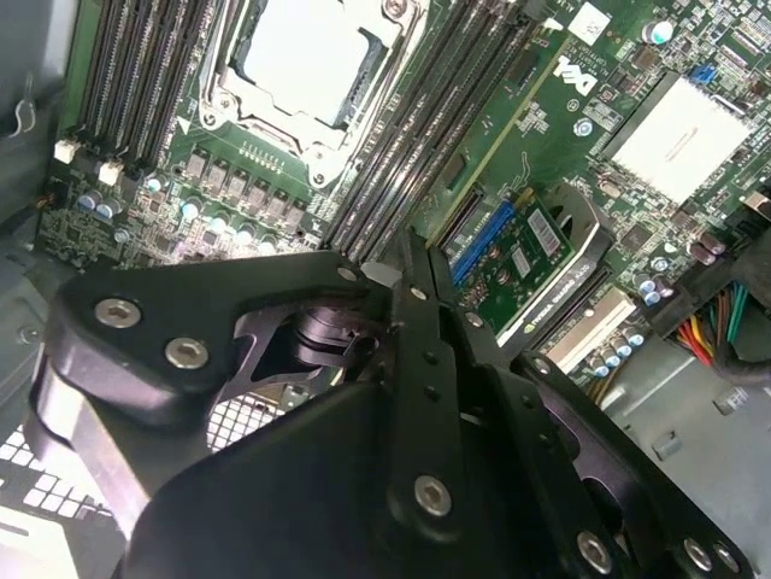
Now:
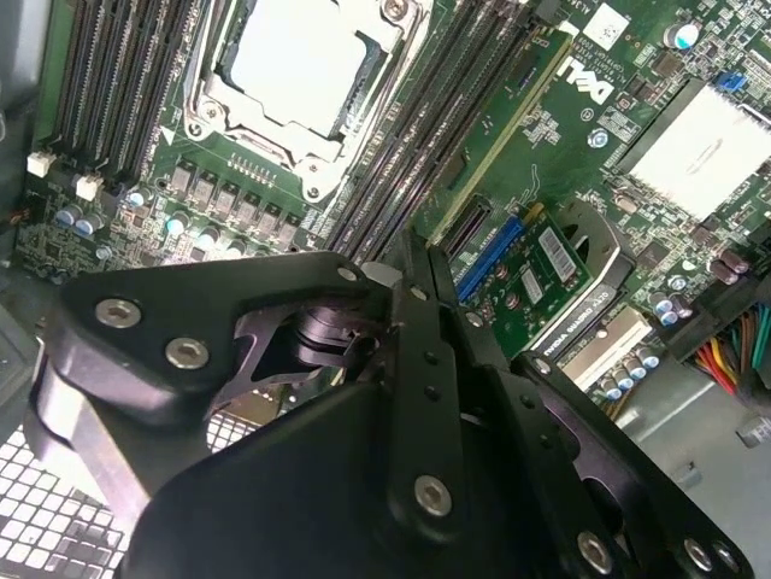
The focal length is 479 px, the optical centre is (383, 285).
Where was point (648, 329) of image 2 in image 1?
[633, 308]
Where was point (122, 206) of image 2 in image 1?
[139, 192]
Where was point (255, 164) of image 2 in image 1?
[265, 152]
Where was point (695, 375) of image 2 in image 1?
[677, 351]
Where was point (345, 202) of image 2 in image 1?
[348, 187]
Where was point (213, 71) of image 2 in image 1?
[227, 65]
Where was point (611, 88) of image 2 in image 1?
[594, 81]
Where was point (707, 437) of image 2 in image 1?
[687, 408]
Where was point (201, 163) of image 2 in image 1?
[215, 151]
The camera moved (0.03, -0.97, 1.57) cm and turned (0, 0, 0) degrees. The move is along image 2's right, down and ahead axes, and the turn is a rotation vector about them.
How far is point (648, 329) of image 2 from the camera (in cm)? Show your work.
In image 1: (633, 308)
Lens distortion: small
With the camera's turn undone = (633, 308) rotated by (0, 0, 0) degrees = (633, 308)
Disparity in y = 308 - 329 = -21 px
Pixels from centre = 308 - 285 = 23 px
Depth = (focal length * move down - pixels from centre * move ahead) / disparity = (479 * (-0.97) - 23 * 1.57) / (-21) = (-464.63 - 36.11) / (-21) = -500.74 / (-21) = 23.8 cm
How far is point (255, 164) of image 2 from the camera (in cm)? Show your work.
In image 1: (265, 152)
Lens distortion: small
With the camera's turn undone = (265, 152) rotated by (0, 0, 0) degrees = (265, 152)
Disparity in y = 152 - 164 = -12 px
Pixels from centre = 152 - 285 = -133 px
Depth = (focal length * move down - pixels from centre * move ahead) / disparity = (479 * (-0.97) - (-133) * 1.57) / (-12) = (-464.63 - (-208.81)) / (-12) = -255.82 / (-12) = 21.3 cm
